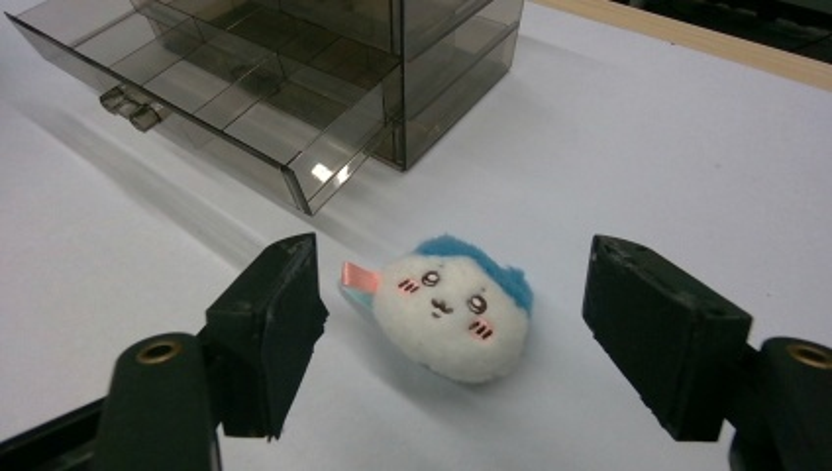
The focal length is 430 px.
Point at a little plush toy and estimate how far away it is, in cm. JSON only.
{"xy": [448, 301], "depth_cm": 16.3}
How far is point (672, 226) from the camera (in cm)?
22.5
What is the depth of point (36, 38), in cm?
24.2
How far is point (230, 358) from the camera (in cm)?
6.9
